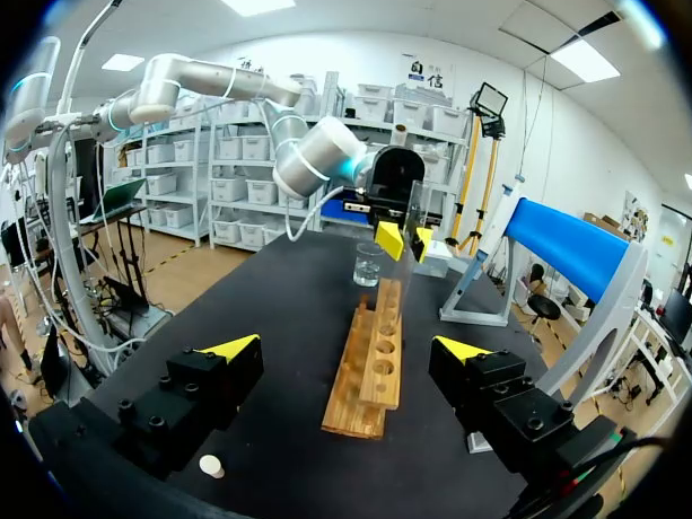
Query: I need to know which is nearer the camera, pixel (247,306) or pixel (526,266).
A: pixel (247,306)
B: pixel (526,266)
Result: A: pixel (247,306)
Query: I need to know which is nearer the camera, pixel (414,271) or pixel (394,393).
A: pixel (394,393)
B: pixel (414,271)
Result: A: pixel (394,393)
Query: I need to know which is nearer the camera, pixel (403,384) or pixel (239,194).
A: pixel (239,194)
B: pixel (403,384)
Result: B: pixel (403,384)
Query: Depth estimate for pixel (167,161), please.
A: 180.4 inches
B: 390.7 inches
C: 83.3 inches
Result: C: 83.3 inches
Query: Estimate the real-world distance between pixel (403,384) and pixel (247,306).
A: 3.9 inches
B: 6.8 inches
C: 11.8 inches
D: 20.5 inches
Result: C: 11.8 inches
Query: How far would I have to move to get from pixel (167,161) to pixel (526,266) in a straight line?
A: 48.4 inches
B: 335.8 inches
C: 92.4 inches
D: 176.1 inches
Result: D: 176.1 inches
